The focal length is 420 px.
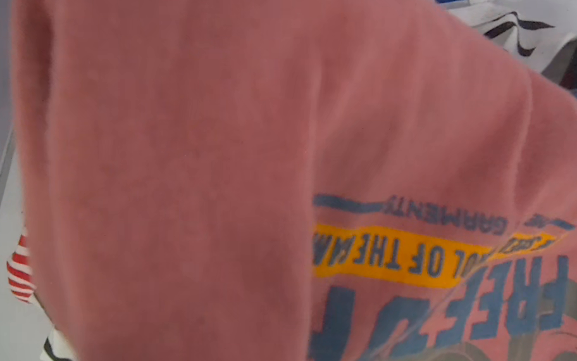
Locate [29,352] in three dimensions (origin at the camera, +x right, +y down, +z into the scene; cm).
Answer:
(-18.0, 11.2, 27.1)

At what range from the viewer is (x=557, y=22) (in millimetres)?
263

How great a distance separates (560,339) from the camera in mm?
169

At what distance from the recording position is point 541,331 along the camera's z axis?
0.160 metres

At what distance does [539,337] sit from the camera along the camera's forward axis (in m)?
0.160

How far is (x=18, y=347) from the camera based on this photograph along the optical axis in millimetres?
273

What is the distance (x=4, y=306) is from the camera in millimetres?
281

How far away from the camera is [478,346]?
0.142 meters

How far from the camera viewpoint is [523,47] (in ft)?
0.856

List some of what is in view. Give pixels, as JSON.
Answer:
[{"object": "red cloth", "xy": [192, 209]}]
